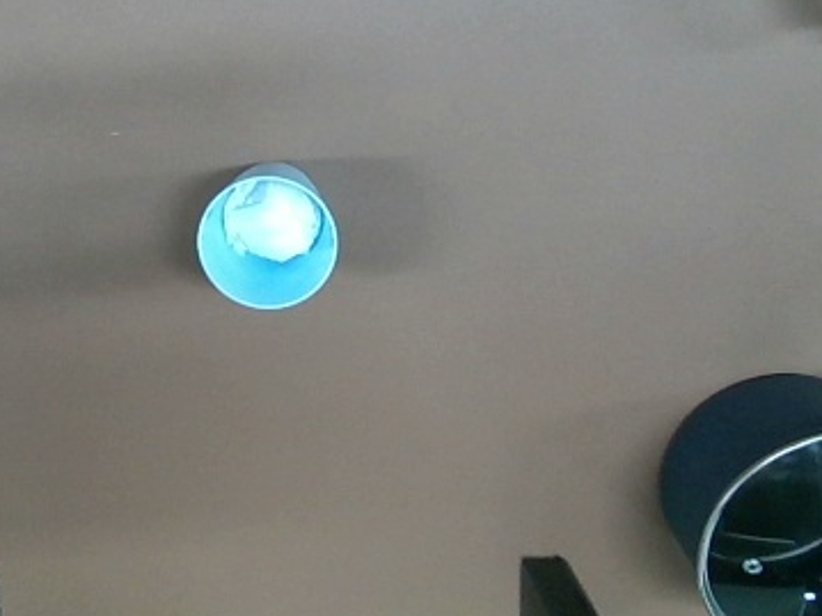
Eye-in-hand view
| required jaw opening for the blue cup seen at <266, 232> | 3.2 inches |
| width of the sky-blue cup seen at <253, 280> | 3.2 inches |
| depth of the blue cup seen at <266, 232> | 21.4 inches |
